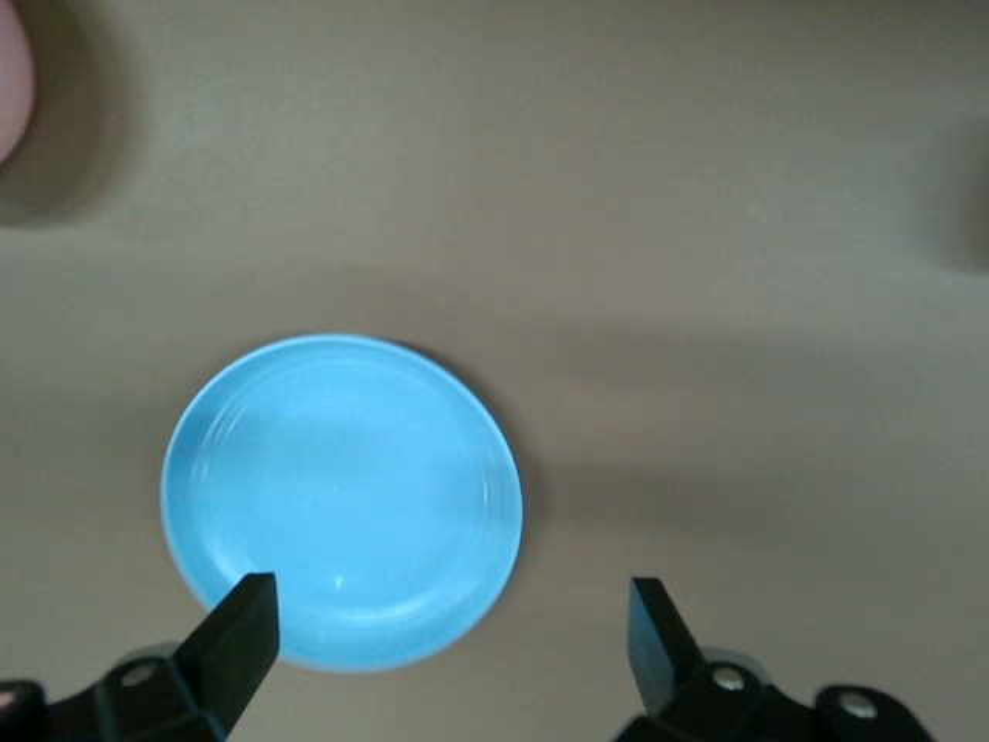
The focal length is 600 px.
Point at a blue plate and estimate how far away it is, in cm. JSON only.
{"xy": [334, 464], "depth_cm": 34.5}
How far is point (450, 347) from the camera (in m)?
0.335
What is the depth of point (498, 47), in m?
0.302
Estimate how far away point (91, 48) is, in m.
0.301
